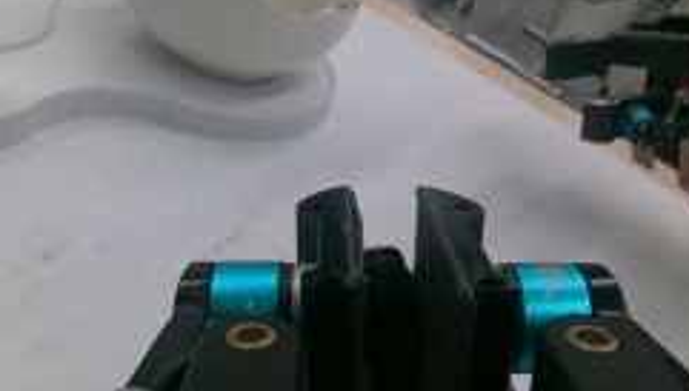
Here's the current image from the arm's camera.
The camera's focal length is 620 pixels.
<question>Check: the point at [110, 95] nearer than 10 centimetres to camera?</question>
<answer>No.</answer>
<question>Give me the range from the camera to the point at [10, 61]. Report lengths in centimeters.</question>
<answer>28.7 centimetres.</answer>
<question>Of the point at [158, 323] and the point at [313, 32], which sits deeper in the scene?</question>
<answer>The point at [313, 32].</answer>
